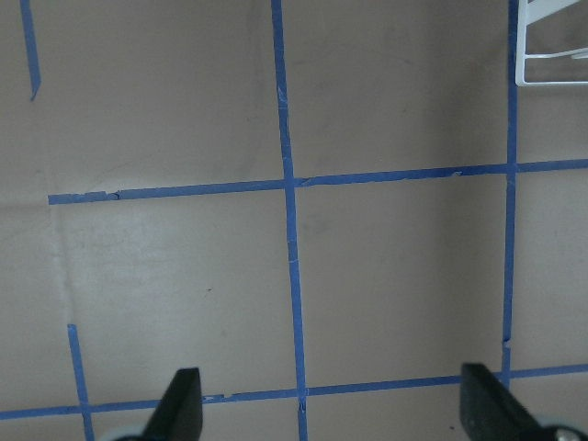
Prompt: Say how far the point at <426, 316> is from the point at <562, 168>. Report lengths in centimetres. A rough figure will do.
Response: 22 cm.

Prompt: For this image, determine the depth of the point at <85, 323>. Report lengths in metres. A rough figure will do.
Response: 0.47 m.

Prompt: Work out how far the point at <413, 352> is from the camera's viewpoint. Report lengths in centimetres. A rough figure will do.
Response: 49 cm.

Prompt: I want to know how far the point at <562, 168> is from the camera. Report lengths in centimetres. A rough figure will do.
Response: 46 cm.

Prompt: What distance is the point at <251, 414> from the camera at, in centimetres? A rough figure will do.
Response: 50 cm.

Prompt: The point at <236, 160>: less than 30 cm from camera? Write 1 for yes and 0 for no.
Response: 0

